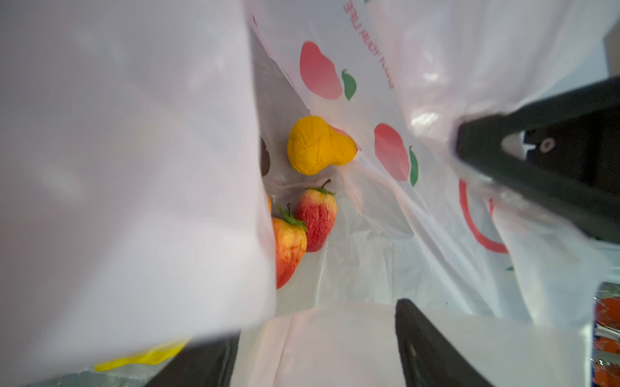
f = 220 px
Give the horizontal offset in the image from the fingertips to the large strawberry at column 317, row 208. Tell me briefly.
Answer:
From here, 0.008 m right.
How far in front of the end effector tip, along its axis, is the large strawberry at column 317, row 208? Tell me briefly.
Answer:
The large strawberry at column 317, row 208 is 0.153 m ahead.
